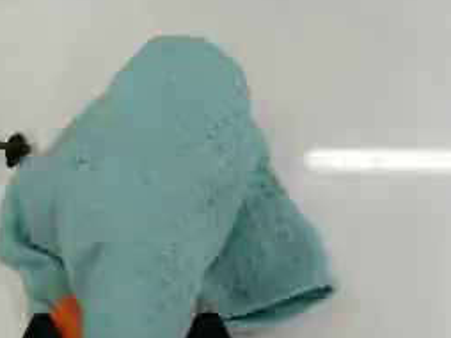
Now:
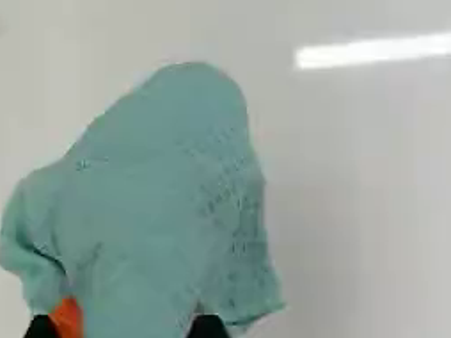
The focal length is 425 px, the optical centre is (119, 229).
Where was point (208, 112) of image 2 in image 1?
moved
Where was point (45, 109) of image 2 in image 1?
hidden
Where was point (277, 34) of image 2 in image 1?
out of view
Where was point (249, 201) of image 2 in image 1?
moved
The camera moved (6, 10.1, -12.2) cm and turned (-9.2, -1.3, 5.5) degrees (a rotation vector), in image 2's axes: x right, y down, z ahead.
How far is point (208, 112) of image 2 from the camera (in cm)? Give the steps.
Same point in image 1: it moved, so can't triangulate
Estimated depth ≈ 13.3 cm
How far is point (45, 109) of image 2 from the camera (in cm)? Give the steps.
Same point in image 1: hidden, so can't triangulate
Estimated depth ≈ 33.7 cm
